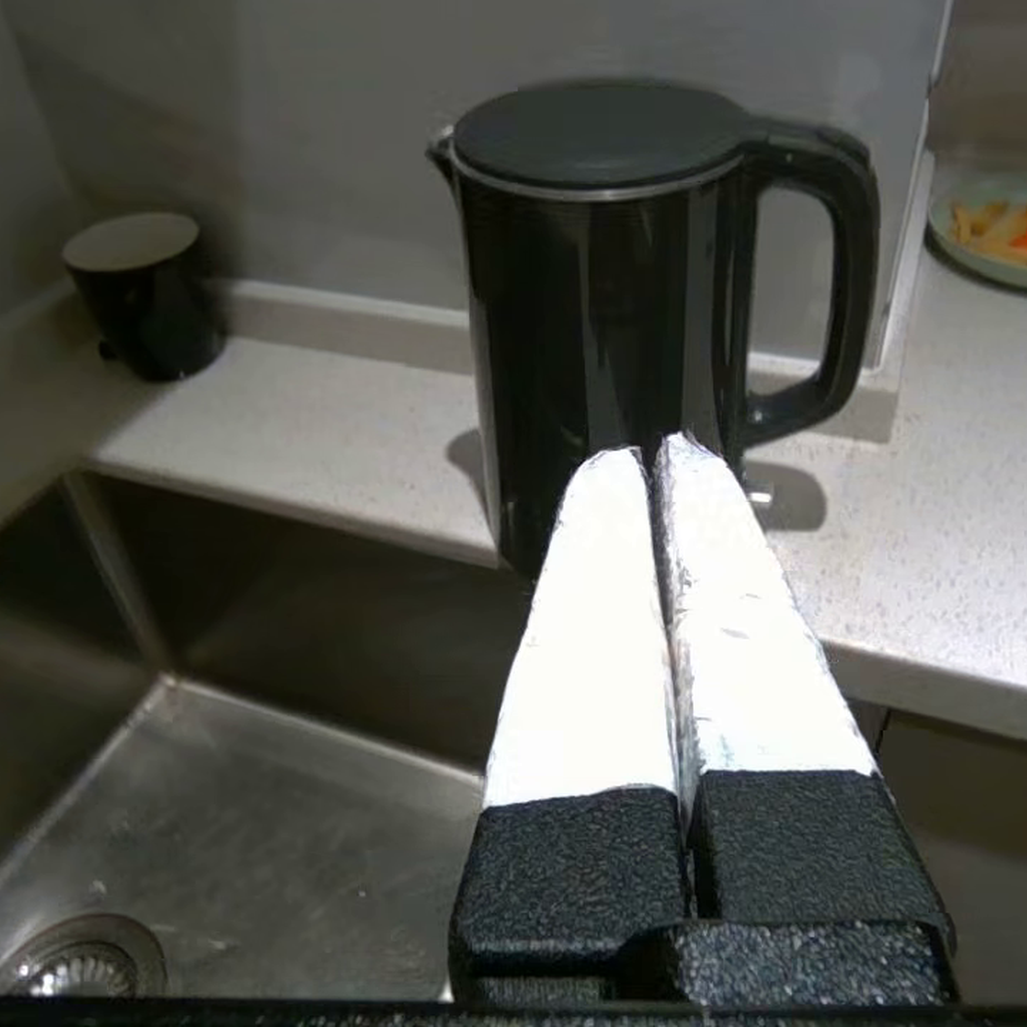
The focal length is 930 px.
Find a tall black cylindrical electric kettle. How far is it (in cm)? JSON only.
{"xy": [611, 173], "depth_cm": 36.2}
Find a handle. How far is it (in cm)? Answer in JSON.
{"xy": [808, 159], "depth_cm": 38.0}
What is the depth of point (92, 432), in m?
0.637
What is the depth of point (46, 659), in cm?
63.4
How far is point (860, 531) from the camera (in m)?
0.532
